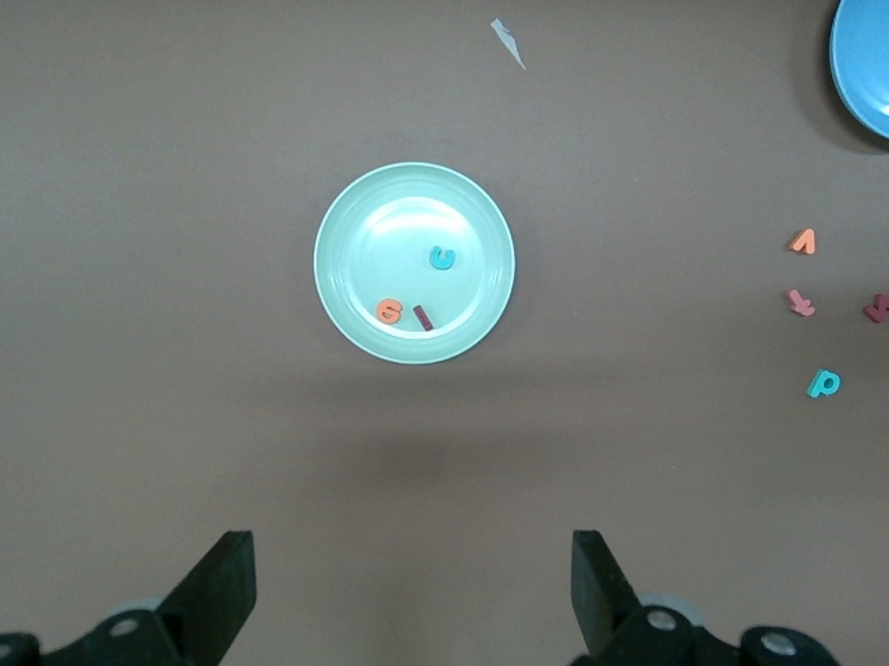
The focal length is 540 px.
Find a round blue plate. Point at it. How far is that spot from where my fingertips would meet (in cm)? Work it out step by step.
Where the fingertips would meet: pixel (415, 542), depth ≈ 16.4 cm
Round blue plate: pixel (391, 232), depth ≈ 54.2 cm
Ahead = object depth - fingertip depth = 54.2 - 16.4 = 37.8 cm
Right of the fingertips ≈ -4.8 cm
Down from the fingertips ≈ -17.0 cm
Total distance = √(ahead² + right² + down²) = √(37.8² + (-4.8)² + (-17.0)²) = 41.7 cm
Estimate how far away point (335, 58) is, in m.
0.524
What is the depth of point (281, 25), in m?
0.519
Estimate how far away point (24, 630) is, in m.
0.610
